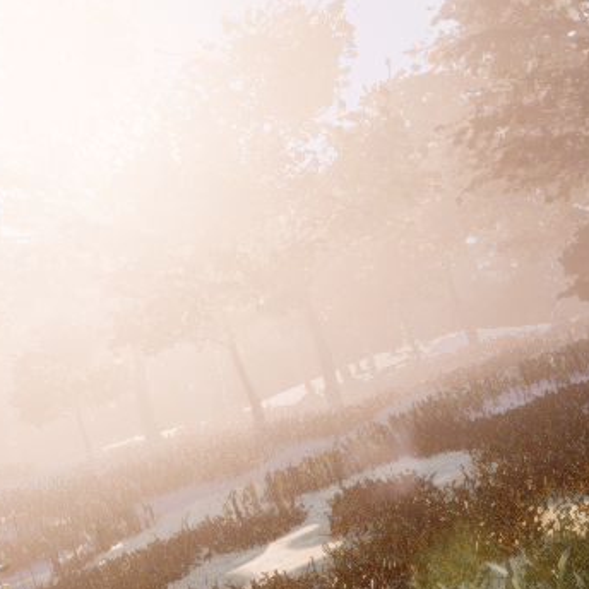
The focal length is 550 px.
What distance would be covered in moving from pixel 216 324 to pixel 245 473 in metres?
22.4

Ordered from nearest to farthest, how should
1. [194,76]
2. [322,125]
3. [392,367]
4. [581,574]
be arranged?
[581,574] < [194,76] < [322,125] < [392,367]

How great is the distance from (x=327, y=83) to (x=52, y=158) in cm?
2567

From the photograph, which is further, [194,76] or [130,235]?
[194,76]

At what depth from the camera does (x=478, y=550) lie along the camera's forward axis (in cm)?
706

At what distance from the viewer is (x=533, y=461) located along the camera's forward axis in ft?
33.4

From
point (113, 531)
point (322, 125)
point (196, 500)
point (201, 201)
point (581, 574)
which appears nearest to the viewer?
point (581, 574)

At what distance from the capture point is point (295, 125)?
53916mm

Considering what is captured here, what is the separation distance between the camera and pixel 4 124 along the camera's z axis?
5272 cm

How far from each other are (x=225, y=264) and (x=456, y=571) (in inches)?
1273

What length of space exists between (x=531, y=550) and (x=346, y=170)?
137 ft

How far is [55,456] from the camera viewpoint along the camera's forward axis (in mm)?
73483

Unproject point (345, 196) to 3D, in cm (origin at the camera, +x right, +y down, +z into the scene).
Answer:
(495, -907, 5512)

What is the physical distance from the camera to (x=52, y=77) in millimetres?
50085

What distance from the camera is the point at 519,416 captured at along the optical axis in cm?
1569

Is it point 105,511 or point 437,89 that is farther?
point 437,89

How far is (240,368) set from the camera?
43.4m

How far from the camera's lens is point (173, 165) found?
48341 mm

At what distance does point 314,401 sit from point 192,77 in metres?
35.3

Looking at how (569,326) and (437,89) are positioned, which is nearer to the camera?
(569,326)

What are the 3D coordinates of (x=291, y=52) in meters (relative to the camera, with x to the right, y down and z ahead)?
(-0.15, -20.62, 51.97)

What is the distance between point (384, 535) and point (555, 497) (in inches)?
116

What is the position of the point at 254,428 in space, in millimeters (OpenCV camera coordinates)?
(-3152, 10751, 42107)
